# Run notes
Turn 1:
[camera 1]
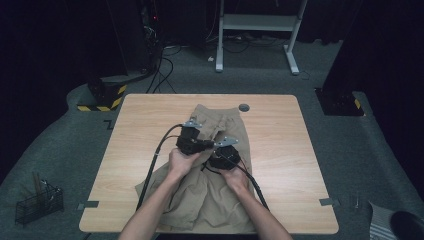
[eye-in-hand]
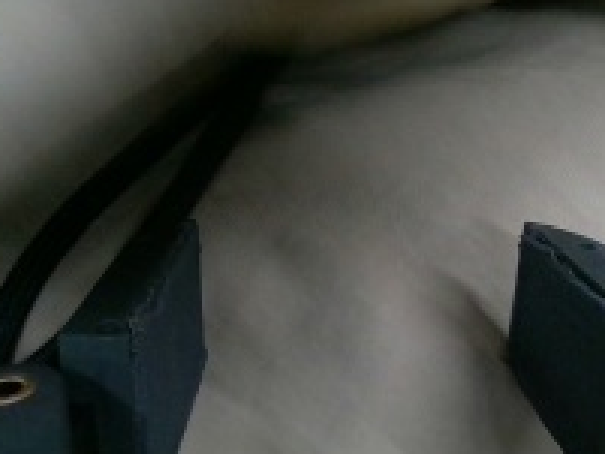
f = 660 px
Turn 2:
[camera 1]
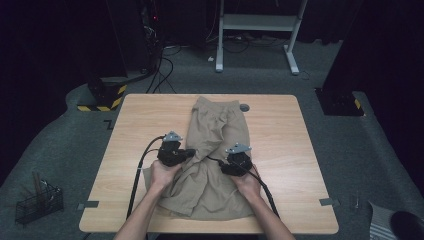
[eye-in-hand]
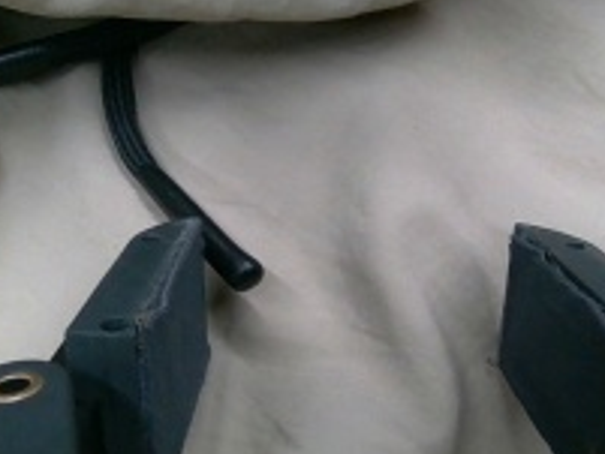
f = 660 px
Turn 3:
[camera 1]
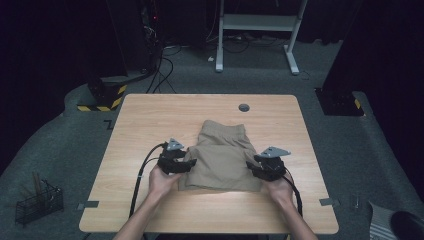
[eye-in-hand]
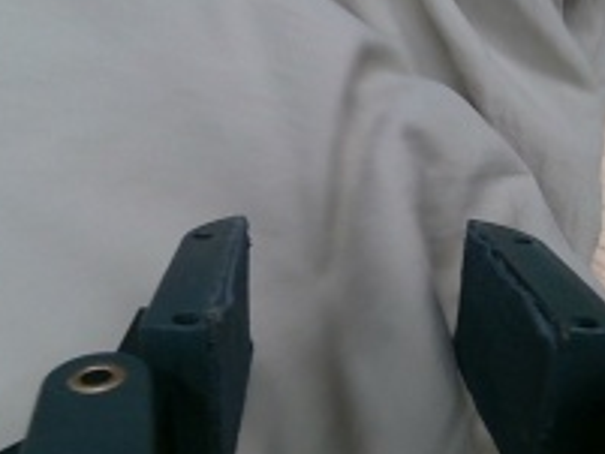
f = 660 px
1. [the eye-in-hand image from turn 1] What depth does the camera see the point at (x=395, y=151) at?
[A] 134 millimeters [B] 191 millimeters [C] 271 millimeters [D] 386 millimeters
[A]
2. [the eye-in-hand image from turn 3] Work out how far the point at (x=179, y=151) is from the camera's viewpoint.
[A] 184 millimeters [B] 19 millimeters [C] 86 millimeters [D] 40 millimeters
[A]
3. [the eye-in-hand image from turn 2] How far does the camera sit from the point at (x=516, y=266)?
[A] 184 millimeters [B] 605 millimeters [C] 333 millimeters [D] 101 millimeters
[D]
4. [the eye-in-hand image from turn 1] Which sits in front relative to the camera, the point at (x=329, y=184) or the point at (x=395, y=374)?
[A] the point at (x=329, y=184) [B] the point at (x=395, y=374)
[B]
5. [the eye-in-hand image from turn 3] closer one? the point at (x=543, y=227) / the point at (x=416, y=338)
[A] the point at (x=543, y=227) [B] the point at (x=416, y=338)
[B]
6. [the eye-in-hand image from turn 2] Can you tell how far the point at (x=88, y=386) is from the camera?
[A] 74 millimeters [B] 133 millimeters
[A]
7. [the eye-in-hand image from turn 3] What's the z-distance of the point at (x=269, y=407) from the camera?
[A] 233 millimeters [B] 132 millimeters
[B]
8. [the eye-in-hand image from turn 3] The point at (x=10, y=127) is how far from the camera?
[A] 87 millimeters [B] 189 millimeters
[B]
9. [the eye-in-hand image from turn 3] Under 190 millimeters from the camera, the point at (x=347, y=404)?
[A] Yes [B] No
[A]
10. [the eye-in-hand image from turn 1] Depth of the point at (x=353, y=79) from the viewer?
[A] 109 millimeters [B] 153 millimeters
[B]
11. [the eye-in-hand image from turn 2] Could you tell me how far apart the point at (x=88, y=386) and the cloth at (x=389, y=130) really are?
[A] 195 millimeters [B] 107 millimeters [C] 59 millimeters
[B]
